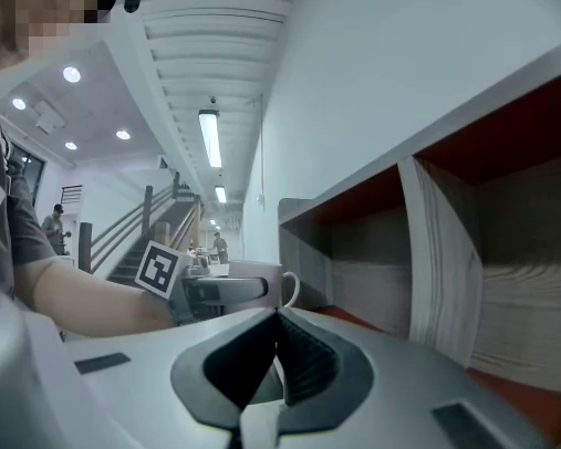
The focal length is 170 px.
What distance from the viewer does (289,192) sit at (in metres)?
0.767

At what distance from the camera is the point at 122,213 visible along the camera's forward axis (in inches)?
105.61

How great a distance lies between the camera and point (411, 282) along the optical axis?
0.194m

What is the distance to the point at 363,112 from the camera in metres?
0.287

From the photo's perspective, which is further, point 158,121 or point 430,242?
point 158,121

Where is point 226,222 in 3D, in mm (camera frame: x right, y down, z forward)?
(-1760, -54, 5256)

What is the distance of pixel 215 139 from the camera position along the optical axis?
71.01 inches

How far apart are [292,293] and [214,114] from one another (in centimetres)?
176.4

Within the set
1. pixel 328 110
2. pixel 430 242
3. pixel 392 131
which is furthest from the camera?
pixel 328 110

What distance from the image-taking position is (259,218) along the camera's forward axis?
1.653 meters

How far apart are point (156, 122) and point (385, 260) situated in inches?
91.57

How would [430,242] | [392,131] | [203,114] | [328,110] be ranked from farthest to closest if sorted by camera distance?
1. [203,114]
2. [328,110]
3. [392,131]
4. [430,242]

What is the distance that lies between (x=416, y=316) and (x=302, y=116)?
711mm

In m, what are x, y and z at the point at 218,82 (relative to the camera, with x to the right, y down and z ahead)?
(-0.630, -1.476, 1.355)

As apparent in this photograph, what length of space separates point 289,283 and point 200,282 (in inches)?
8.56

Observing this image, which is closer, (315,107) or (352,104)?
(352,104)

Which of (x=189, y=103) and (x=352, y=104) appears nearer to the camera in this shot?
(x=352, y=104)

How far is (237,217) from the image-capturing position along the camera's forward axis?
5.193 meters

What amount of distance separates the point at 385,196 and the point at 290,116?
0.768 metres

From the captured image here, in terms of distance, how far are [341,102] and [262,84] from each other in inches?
64.92

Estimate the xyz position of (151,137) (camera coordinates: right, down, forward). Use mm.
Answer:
(-4758, -3229, 4800)

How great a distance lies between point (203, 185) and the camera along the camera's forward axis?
152.39 inches

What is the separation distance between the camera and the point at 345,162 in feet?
1.183
